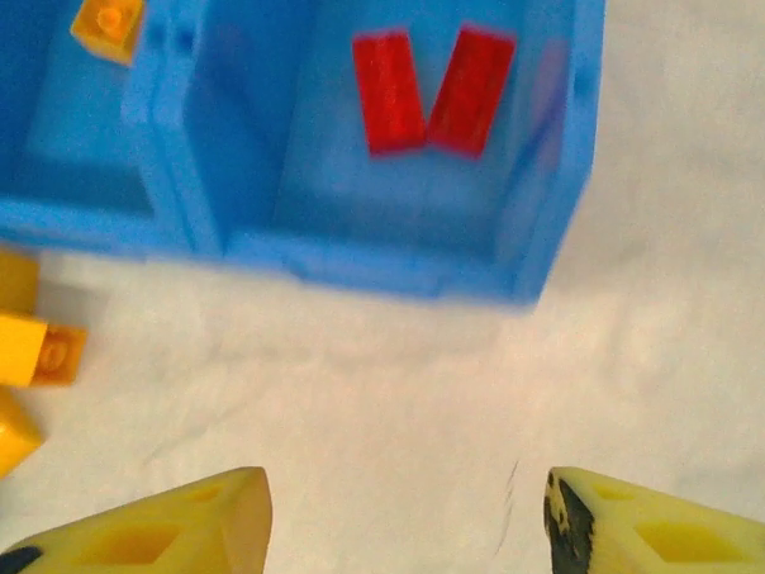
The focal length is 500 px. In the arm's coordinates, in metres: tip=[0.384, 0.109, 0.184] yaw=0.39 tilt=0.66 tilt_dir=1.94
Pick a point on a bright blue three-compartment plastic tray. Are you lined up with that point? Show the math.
Bright blue three-compartment plastic tray: pixel (218, 151)
Spot straight below the gripper: (402, 438)
Gap right in the image ≈ -0.074 m
Gap up in the image ≈ 0.119 m
Image right, in the arm's axes = (cos(yaw), sin(yaw)) = (cos(0.39), sin(0.39)) = (0.925, 0.380)
Image up, in the arm's axes = (-sin(yaw), cos(yaw)) = (-0.380, 0.925)
Move = gap right * image right + gap up * image up = -0.074 * (0.925, 0.380) + 0.119 * (-0.380, 0.925) = (-0.114, 0.082) m
Goal = tip + move = (0.384, 0.109) + (-0.114, 0.082) = (0.270, 0.191) m
Length of the move = sqrt((-0.114)^2 + 0.082^2) = 0.140 m
Lined up (within 0.02 m)? 0.140 >= 0.02, so no
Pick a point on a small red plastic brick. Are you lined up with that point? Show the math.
Small red plastic brick: pixel (384, 57)
Spot straight below the gripper: (402, 438)
Gap right in the image ≈ -0.008 m
Gap up in the image ≈ 0.202 m
Image right, in the arm's axes = (cos(yaw), sin(yaw)) = (cos(0.39), sin(0.39)) = (0.925, 0.380)
Image up, in the arm's axes = (-sin(yaw), cos(yaw)) = (-0.380, 0.925)
Move = gap right * image right + gap up * image up = -0.008 * (0.925, 0.380) + 0.202 * (-0.380, 0.925) = (-0.084, 0.184) m
Goal = tip + move = (0.384, 0.109) + (-0.084, 0.184) = (0.300, 0.293) m
Length of the move = sqrt((-0.084)^2 + 0.184^2) = 0.202 m
Lined up (within 0.02 m)? 0.202 >= 0.02, so no
